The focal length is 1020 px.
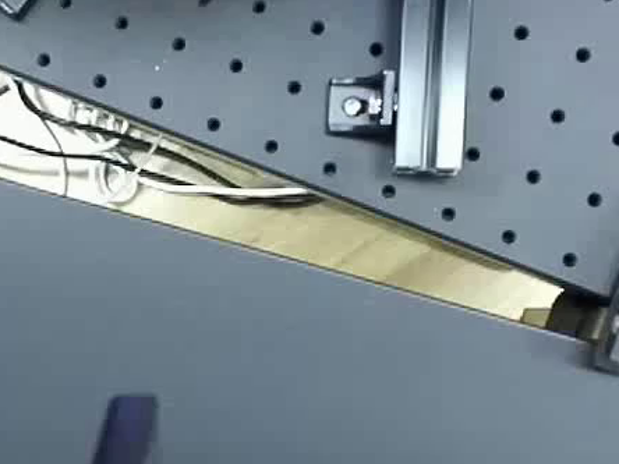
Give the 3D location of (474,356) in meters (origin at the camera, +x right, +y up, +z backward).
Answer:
(0.079, -0.060, -0.495)

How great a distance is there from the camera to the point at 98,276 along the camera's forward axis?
1.666ft

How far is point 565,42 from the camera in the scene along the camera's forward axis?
19.58 inches

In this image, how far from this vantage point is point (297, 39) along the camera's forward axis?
506mm

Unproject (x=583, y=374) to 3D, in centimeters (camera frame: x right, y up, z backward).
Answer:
(13.0, -6.8, -49.2)

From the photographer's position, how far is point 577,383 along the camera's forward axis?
0.491 m

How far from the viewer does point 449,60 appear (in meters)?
0.477

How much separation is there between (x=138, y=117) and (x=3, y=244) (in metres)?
0.094

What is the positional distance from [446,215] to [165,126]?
0.474 feet

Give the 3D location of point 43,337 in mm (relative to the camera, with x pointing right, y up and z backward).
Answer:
(-135, -54, -508)

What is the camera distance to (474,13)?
0.500 m

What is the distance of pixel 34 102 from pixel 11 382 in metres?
0.852

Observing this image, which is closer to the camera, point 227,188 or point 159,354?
point 159,354

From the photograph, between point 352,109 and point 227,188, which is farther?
point 227,188

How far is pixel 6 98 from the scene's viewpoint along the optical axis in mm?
1322

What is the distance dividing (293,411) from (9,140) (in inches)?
36.56

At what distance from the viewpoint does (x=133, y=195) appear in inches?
52.81

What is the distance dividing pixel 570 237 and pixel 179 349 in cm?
19.6

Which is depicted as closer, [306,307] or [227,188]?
[306,307]

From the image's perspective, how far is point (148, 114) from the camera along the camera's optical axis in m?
0.509

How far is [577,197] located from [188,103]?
0.629ft
